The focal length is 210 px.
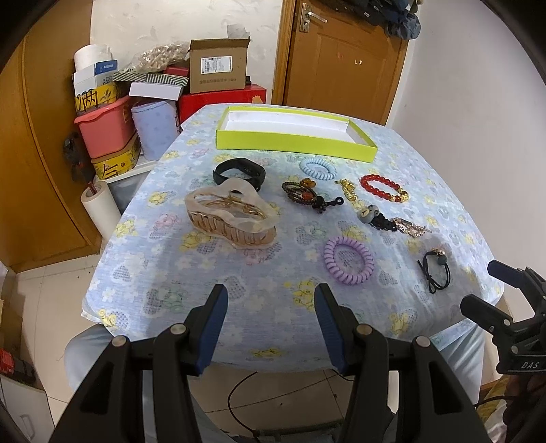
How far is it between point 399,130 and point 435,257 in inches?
59.66

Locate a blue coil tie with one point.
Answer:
(317,169)

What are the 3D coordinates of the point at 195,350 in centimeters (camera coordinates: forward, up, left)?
(6.7, -4.4, 2.8)

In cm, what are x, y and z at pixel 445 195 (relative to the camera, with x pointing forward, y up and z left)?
(31.5, 8.1, -36.1)

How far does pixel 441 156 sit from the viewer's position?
3.086 ft

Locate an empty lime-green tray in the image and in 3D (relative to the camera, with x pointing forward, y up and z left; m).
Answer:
(293,141), at (0.307, 0.145, -0.037)

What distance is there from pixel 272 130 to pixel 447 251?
1.207 ft

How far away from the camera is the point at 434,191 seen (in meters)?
0.314

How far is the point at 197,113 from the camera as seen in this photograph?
17.35 inches

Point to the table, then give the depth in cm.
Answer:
(171, 273), 16.4 cm

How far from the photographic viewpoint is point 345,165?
314mm

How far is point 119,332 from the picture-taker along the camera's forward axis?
121 millimetres

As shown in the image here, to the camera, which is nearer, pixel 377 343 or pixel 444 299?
pixel 377 343

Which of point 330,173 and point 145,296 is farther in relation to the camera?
point 330,173

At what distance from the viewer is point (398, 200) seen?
0.866ft

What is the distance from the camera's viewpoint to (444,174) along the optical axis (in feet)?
3.128

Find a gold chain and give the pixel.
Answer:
(348, 189)

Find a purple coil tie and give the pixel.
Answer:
(348,261)

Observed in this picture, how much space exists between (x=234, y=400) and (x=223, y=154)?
61.1 cm

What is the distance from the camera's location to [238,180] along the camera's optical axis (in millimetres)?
189

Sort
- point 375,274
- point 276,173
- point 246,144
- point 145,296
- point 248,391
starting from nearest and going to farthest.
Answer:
1. point 145,296
2. point 375,274
3. point 276,173
4. point 246,144
5. point 248,391

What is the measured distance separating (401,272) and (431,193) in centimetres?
24.0

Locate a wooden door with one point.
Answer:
(341, 58)
